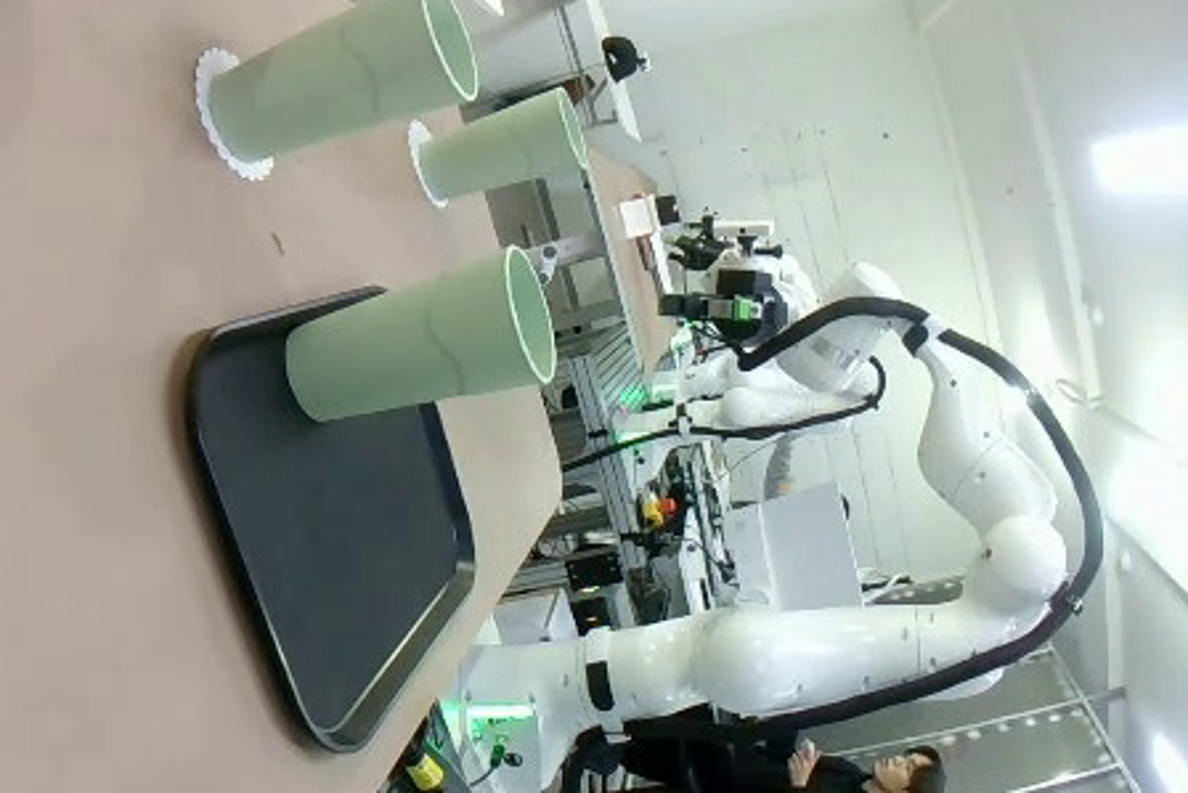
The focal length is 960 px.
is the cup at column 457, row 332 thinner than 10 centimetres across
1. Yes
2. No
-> 1
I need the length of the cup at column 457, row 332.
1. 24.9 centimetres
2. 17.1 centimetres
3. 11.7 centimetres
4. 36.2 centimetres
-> 2
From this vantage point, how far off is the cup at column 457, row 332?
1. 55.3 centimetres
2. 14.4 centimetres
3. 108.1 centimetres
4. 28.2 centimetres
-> 1
